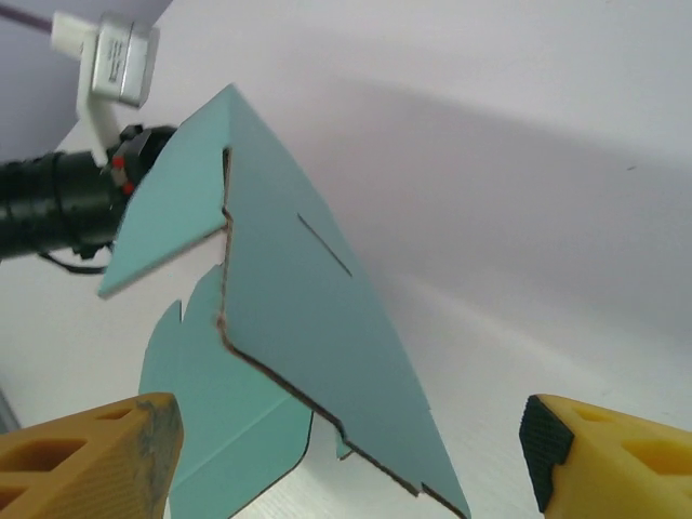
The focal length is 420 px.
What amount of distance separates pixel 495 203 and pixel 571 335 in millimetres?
106

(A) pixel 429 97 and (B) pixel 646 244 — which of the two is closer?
(B) pixel 646 244

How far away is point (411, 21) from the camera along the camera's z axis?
0.42 meters

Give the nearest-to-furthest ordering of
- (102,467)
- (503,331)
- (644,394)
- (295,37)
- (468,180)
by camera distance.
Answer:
1. (102,467)
2. (644,394)
3. (503,331)
4. (468,180)
5. (295,37)

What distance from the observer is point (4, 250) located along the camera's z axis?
0.26 m

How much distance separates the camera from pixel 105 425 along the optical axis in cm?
7.6

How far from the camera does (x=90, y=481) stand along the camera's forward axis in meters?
0.07

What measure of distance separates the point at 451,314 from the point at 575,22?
26.3 cm

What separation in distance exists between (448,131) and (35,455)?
13.45 inches

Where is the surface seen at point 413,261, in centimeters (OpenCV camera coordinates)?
(4.9, 0.2, 32.0)

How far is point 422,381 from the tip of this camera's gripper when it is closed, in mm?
202

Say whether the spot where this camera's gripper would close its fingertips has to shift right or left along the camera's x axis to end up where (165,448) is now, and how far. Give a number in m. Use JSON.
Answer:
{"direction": "left", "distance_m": 0.040}

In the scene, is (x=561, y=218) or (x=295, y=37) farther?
(x=295, y=37)

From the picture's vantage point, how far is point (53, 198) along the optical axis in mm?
249

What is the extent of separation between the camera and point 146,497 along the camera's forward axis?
82 millimetres

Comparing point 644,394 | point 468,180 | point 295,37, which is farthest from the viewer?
point 295,37

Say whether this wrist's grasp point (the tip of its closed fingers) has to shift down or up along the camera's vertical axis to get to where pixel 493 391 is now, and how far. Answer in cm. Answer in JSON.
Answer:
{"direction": "down", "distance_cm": 4.8}

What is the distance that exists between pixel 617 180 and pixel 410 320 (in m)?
0.17

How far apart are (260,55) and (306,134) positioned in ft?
0.52

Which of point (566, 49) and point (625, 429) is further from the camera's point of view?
point (566, 49)

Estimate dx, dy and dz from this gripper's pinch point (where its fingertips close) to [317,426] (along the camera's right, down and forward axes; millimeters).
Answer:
(-23, 85, 208)

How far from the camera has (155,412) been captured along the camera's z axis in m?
0.08

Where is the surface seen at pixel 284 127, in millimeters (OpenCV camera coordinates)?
(-66, -136, 435)

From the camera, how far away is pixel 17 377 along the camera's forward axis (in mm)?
458

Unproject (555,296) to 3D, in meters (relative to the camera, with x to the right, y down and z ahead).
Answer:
(0.133, 0.024, 0.270)

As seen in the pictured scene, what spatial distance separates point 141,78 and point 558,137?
0.924 ft

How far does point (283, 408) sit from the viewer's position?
308 mm
